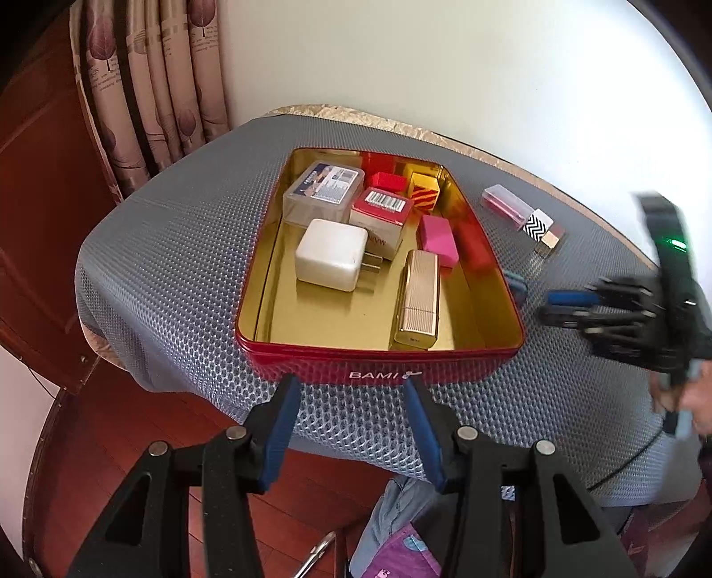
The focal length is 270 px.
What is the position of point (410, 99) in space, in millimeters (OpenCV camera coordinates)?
(133, -461, 472)

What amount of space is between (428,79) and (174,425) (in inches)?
43.90

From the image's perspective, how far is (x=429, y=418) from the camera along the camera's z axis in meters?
0.08

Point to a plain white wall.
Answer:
(445,66)

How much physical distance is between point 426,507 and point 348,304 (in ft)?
0.72

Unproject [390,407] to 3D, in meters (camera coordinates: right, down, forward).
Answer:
(0.028, 0.071, 0.180)

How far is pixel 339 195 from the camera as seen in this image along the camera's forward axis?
244 mm

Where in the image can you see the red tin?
(378, 350)

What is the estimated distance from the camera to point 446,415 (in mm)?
85

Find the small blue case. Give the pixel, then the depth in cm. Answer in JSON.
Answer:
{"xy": [516, 285], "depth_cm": 22.8}

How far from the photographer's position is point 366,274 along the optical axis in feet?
0.80

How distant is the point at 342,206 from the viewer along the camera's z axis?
236 millimetres

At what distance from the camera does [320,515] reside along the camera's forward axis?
1.831 feet

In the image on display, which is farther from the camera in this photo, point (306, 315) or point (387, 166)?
point (387, 166)

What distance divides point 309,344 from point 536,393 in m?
0.20

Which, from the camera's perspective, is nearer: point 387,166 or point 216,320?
point 216,320

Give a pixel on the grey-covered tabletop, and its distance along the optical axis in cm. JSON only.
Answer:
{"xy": [179, 248], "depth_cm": 24.6}

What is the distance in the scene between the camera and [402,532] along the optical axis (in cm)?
20.5

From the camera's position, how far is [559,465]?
52 mm

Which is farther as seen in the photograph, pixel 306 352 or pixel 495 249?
pixel 495 249

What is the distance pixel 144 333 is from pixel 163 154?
2.126ft
